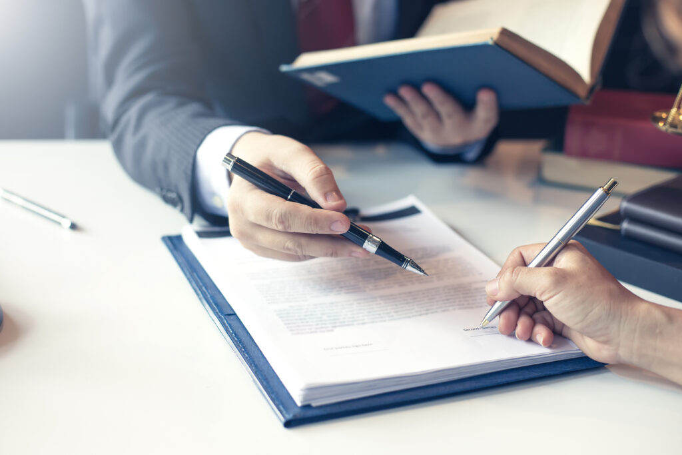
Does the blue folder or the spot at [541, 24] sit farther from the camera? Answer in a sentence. The spot at [541, 24] is further.
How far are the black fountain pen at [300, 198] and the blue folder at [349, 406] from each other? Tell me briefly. About 163 millimetres.
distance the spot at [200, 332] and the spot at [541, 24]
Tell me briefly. Looks like 434 millimetres.
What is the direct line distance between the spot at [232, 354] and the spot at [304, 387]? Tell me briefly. ~76 millimetres
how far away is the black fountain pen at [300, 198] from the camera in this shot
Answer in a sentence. I'd estimate 588 millimetres.
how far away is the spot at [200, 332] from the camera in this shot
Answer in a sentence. It's roughly 554 millimetres from the lens.
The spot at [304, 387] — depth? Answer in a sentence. It's 477 millimetres away.
